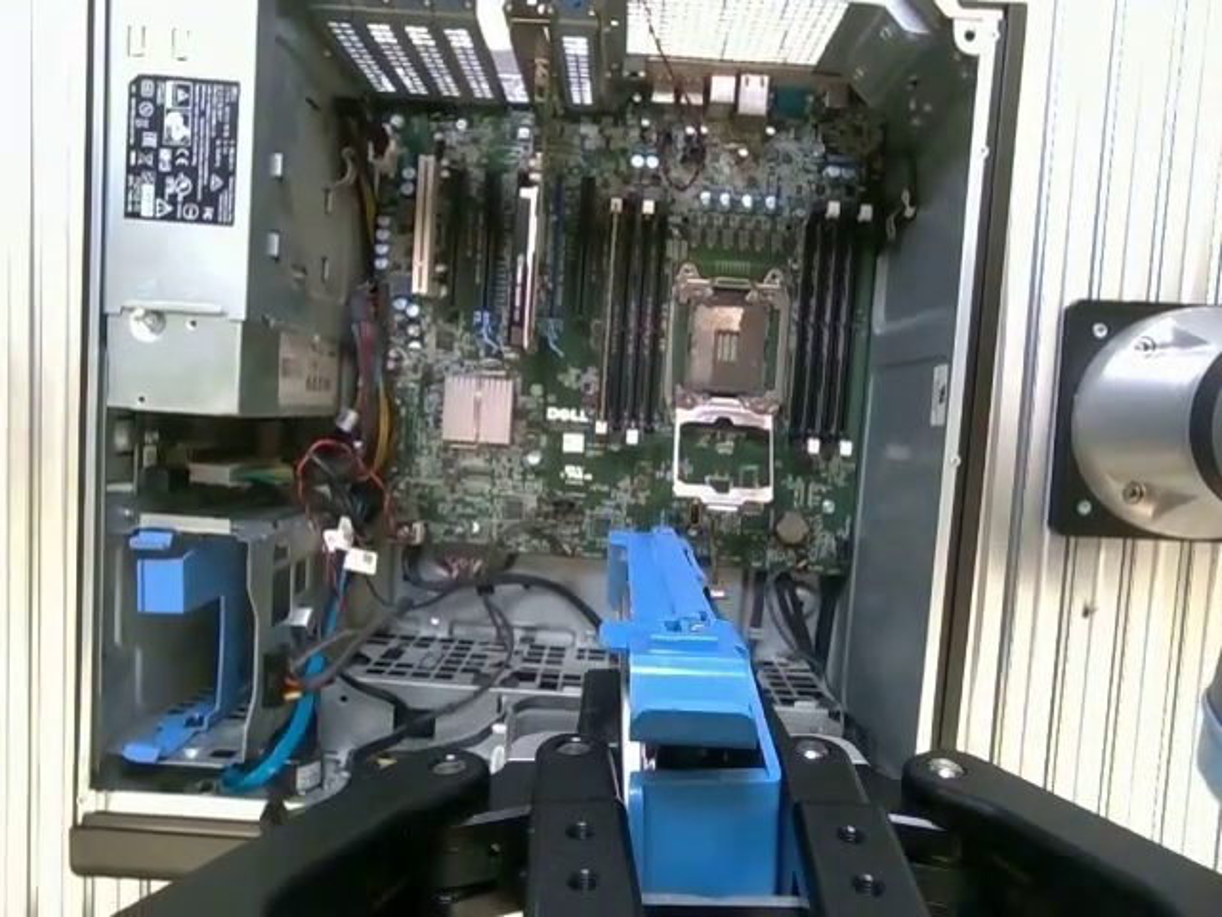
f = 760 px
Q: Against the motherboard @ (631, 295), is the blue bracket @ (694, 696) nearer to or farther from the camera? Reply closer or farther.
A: Closer
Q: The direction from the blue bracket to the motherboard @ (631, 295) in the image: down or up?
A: Up
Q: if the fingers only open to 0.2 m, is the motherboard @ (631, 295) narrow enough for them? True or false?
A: False
